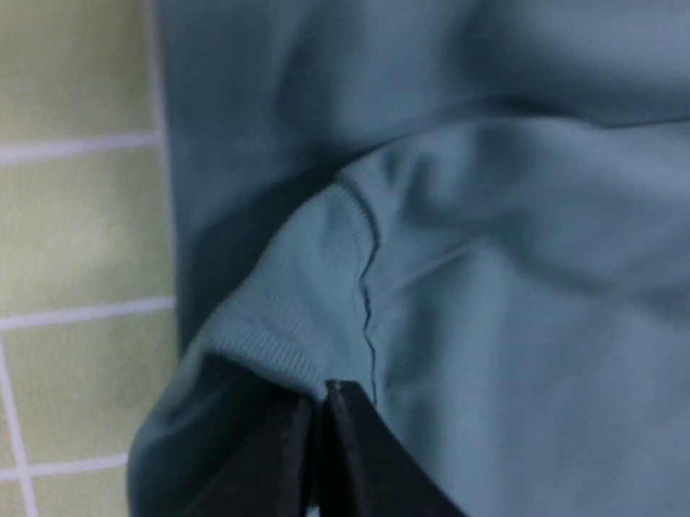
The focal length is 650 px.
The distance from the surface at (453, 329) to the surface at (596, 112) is 6.2 cm.
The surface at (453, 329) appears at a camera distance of 16.7 cm.
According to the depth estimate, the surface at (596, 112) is 16.0 cm from the camera.
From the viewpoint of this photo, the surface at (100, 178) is 15.1 cm away.
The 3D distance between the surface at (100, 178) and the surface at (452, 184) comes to 8.3 cm.
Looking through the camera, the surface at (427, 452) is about 17.4 cm away.
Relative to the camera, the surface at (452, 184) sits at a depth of 15.6 cm.
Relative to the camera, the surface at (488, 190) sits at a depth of 15.8 cm.
